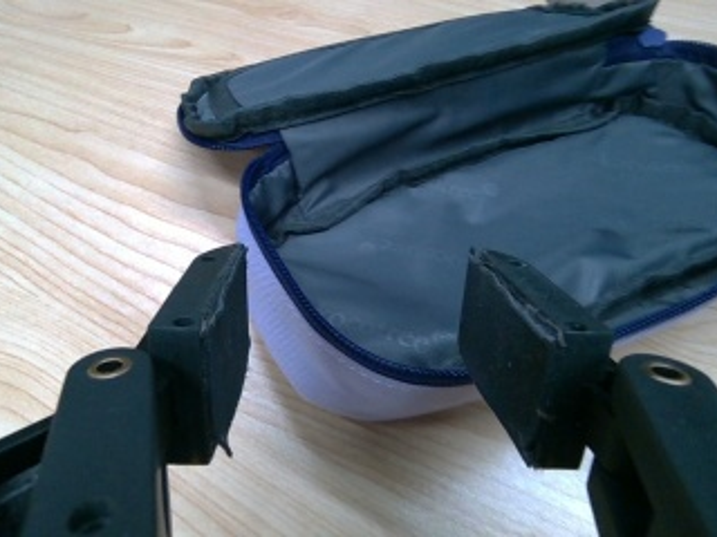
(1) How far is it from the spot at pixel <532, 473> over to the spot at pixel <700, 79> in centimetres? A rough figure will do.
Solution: approximately 20 centimetres
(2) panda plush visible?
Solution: no
